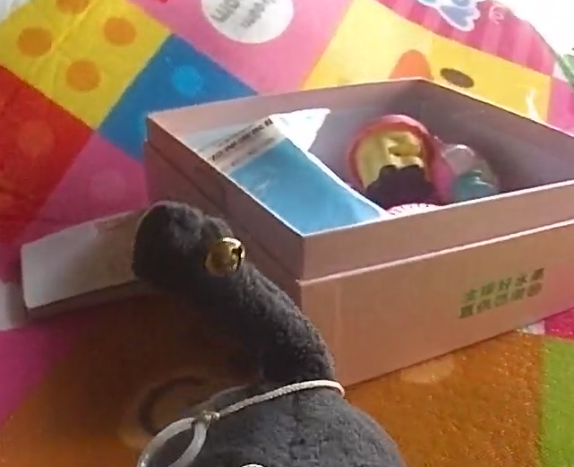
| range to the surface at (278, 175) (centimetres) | 31 |
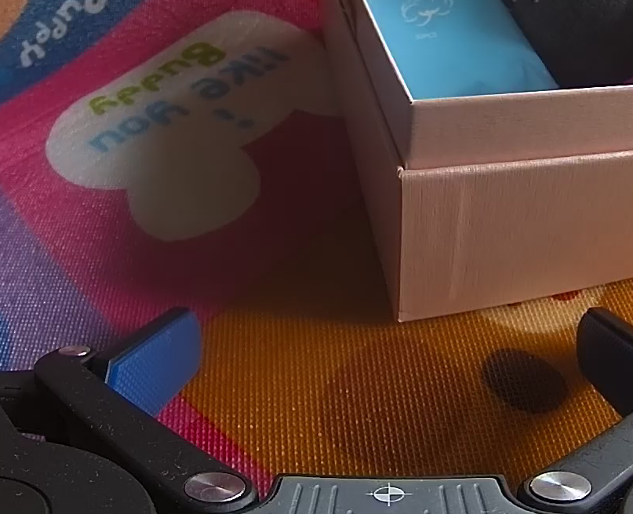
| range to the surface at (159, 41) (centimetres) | 30 |
